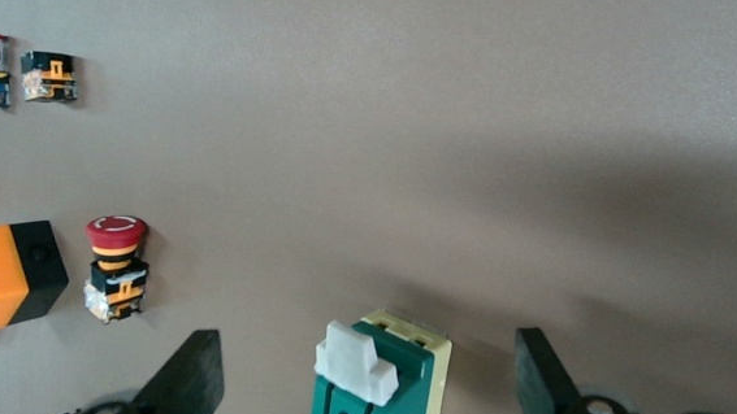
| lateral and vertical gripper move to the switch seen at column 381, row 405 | 0.1 inches right, 1.6 inches down |
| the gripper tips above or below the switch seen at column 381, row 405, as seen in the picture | above |
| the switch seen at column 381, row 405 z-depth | 7.9 inches |
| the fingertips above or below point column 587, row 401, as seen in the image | above |
